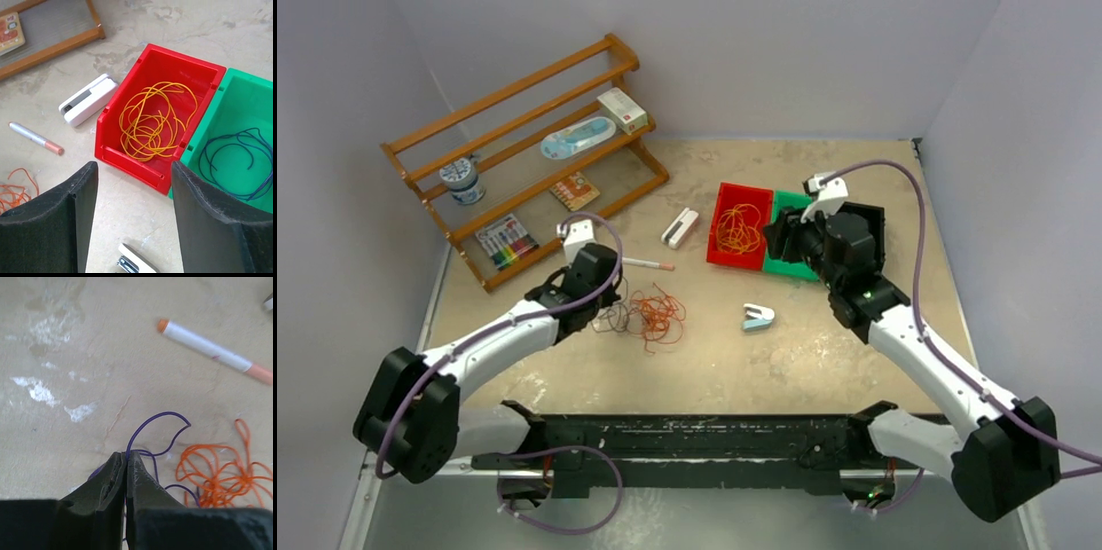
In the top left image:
Input: Determine whether the red bin at (x=135, y=159) is within 40 cm of the end-effector fingertips. (Y/N)
Output: Y
